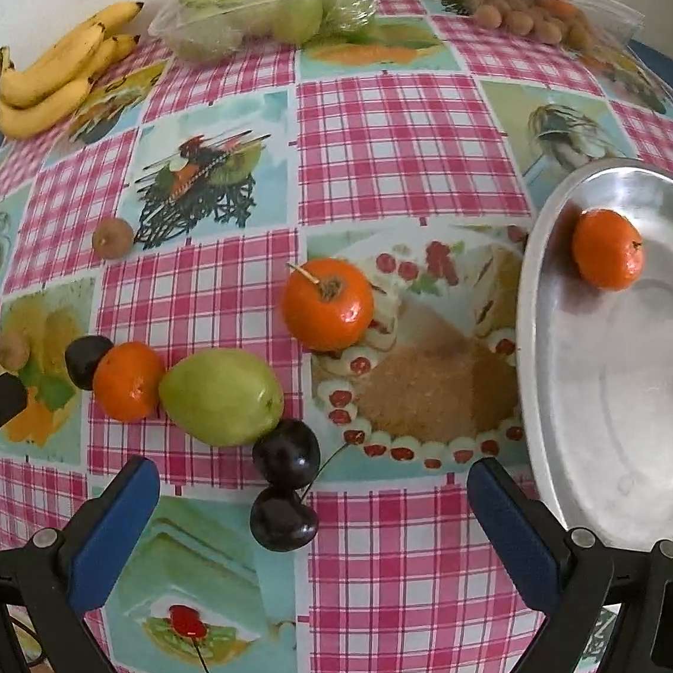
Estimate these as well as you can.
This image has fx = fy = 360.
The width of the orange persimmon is 3.6 centimetres.
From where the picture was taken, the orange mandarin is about 14.1 centimetres away.
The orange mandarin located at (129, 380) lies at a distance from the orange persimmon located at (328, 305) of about 8.9 centimetres.
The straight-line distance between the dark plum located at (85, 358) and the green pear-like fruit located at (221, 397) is 8.7 centimetres.
